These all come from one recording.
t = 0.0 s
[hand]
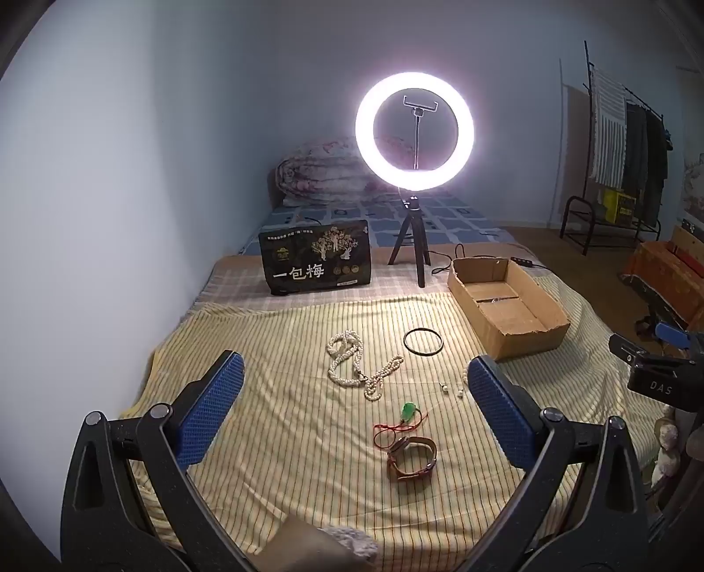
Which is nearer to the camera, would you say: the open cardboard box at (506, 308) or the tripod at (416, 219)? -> open cardboard box
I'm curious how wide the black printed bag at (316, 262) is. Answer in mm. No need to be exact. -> 146
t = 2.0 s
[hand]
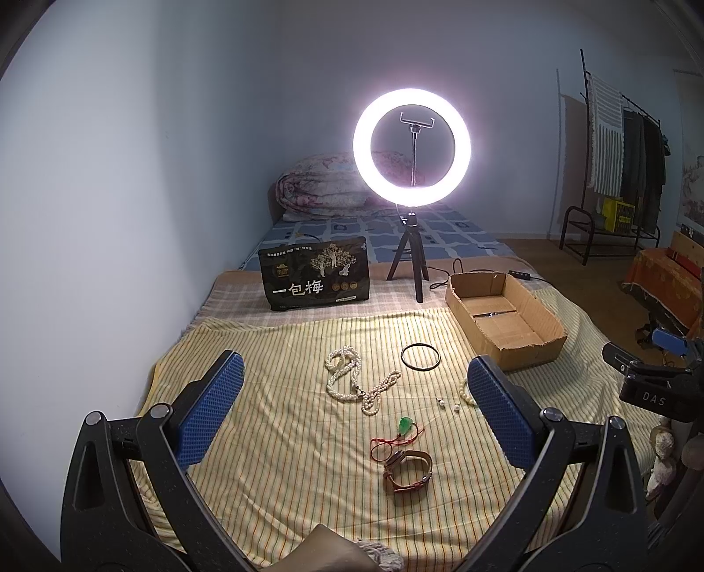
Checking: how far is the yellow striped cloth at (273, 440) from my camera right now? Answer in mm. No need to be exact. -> 310
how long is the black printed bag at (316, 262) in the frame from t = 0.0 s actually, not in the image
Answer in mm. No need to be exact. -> 236
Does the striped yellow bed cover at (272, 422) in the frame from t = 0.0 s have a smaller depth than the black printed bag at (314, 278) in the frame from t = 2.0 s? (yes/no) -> Yes
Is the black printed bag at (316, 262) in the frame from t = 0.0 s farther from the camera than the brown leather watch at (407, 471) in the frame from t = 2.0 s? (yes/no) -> Yes
